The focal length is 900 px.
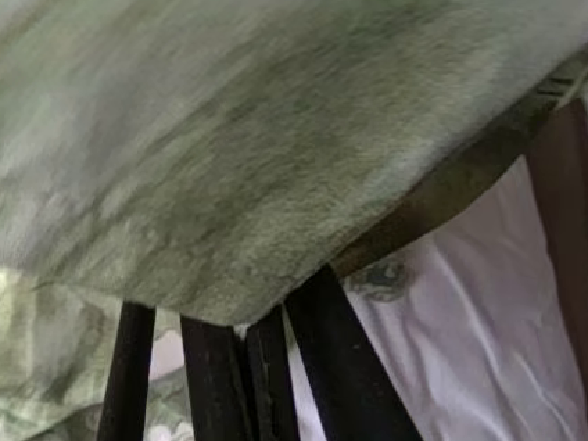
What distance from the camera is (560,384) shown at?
0.77 meters

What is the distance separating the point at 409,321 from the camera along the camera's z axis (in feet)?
2.31

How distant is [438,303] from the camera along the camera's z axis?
2.379ft

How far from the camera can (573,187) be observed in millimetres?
1423

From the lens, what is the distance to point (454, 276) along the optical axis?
0.74 metres
